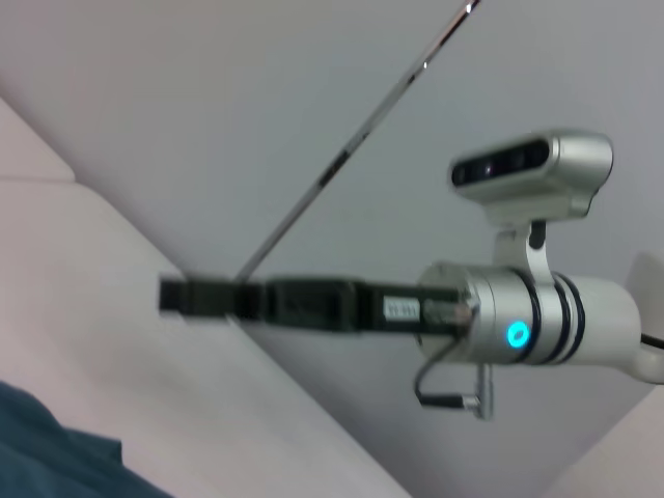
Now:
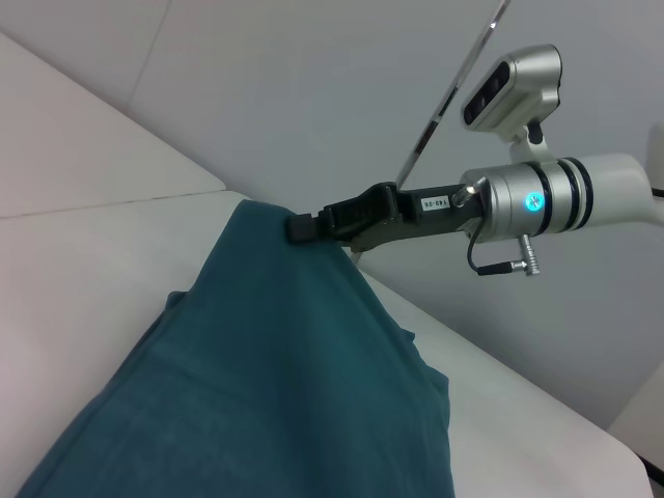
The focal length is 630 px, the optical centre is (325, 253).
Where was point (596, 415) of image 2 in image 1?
out of view
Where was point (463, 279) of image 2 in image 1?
[348, 346]
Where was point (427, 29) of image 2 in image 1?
[359, 38]
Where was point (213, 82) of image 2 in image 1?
[84, 44]
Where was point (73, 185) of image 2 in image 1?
out of view
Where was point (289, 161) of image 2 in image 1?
[164, 162]
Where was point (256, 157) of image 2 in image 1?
[123, 148]
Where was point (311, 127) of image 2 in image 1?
[199, 125]
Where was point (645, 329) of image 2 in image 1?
[546, 442]
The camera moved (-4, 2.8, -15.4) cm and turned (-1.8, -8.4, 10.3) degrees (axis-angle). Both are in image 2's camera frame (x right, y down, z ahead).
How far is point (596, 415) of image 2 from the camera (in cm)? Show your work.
Same point in image 1: out of view, so can't triangulate
Estimated depth ≈ 78.3 cm
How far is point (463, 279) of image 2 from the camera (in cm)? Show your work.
Same point in image 1: (348, 346)
Lens distortion: small
Corrected for the turn = (348, 346) rotated by (1.8, 8.4, -10.3) degrees = (456, 313)
Parallax in y = 313 − 279 = 34 px
Pixels from centre = 313 − 253 = 60 px
Depth = (focal length × move down − pixels from centre × move ahead) / parallax = (630 × 2.8 − 60 × (-15.4)) / 34 = (1764 − (-924)) / 34 = 2688 / 34 = 79.1 cm
